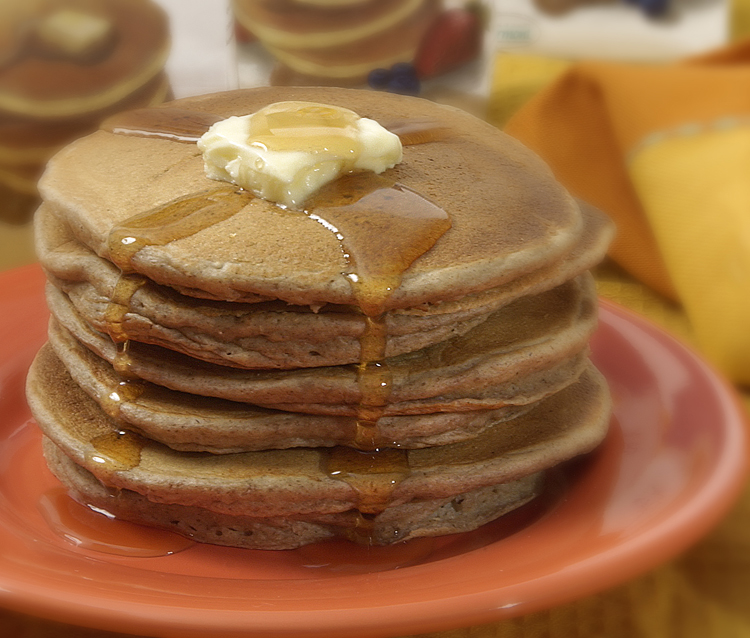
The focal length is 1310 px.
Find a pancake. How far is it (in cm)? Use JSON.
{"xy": [315, 332], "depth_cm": 25.8}
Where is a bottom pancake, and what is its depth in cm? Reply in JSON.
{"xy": [319, 468], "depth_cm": 26.8}
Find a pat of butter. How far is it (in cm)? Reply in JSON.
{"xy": [296, 150], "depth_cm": 26.7}
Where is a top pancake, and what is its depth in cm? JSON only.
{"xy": [296, 243], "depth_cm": 25.9}
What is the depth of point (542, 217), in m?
0.281
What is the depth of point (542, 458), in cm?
28.0
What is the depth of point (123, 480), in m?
0.267
